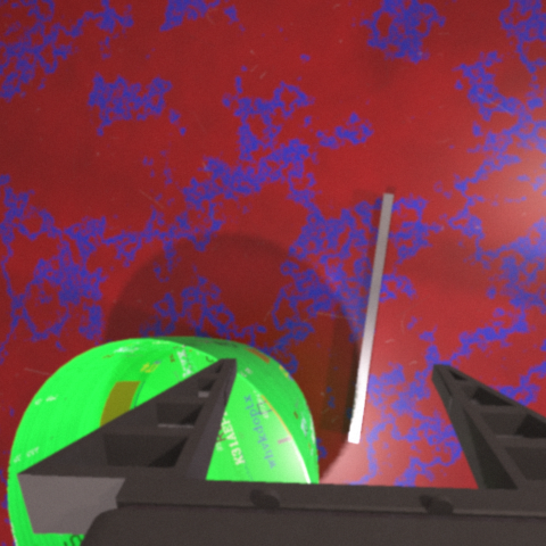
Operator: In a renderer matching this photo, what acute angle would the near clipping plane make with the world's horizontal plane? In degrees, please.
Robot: 16
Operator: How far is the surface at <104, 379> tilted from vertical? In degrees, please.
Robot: 11
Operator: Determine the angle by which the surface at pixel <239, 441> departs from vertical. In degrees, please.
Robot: 90
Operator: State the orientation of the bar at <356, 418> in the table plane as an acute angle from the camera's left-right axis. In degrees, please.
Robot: 82
